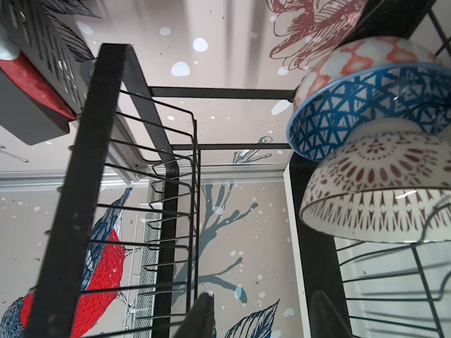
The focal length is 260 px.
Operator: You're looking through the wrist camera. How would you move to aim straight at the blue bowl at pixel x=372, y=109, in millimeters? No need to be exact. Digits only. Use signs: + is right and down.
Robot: 99, -23
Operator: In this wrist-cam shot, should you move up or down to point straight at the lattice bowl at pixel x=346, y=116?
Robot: up
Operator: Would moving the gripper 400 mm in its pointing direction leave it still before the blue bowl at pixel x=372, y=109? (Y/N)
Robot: N
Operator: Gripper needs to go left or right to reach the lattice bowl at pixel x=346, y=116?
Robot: right
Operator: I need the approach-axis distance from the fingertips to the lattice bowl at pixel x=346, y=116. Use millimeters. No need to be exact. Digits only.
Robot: 169
